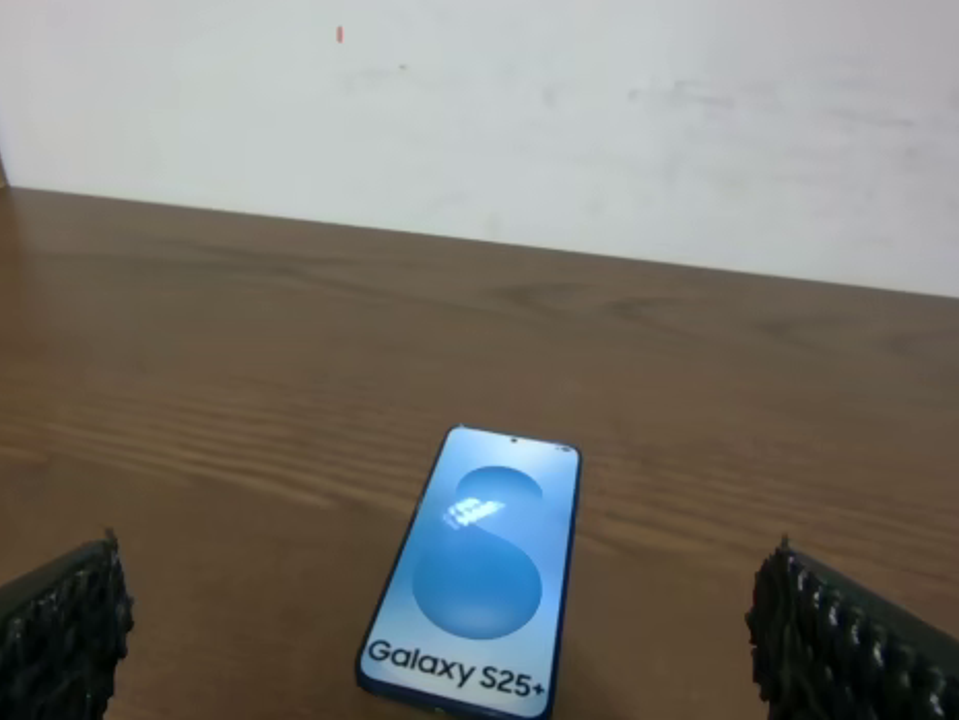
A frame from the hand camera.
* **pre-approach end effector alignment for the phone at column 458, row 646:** Right 0 inches, down 6 inches.
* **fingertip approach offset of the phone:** 4 inches.
